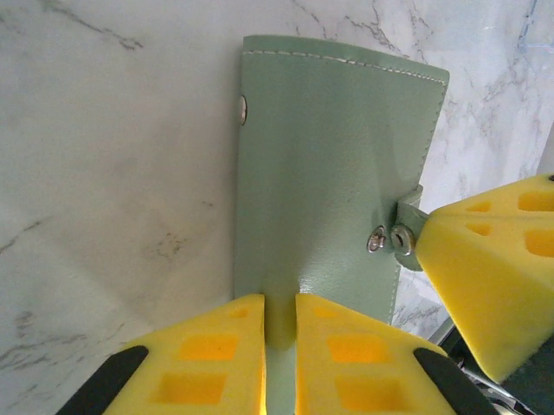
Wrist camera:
Input: Which has more distance from the camera: the card holder @ x=330, y=173 or the metal snap @ x=376, y=240?
Output: the metal snap
Input: Estimate how far the card holder @ x=330, y=173 lies from the metal snap @ x=376, y=240 in the physical scene. Report lengths in cm.
Output: about 3.6 cm
Input: What depth would a depth sensor at the camera report for point x=534, y=306 in cm?
Output: about 6.8 cm
Input: how far away is point x=131, y=147 from the camera in this shot
Report lengths in cm.
Output: about 6.9 cm
Input: From the camera, how far is point x=551, y=244 in cm?
Output: about 7.9 cm
Input: Point x=462, y=294 — depth in cm?
Output: about 8.6 cm
Input: Work out how far point x=462, y=294 is from point x=551, y=244. Report lengths in cm.
Output: about 2.3 cm
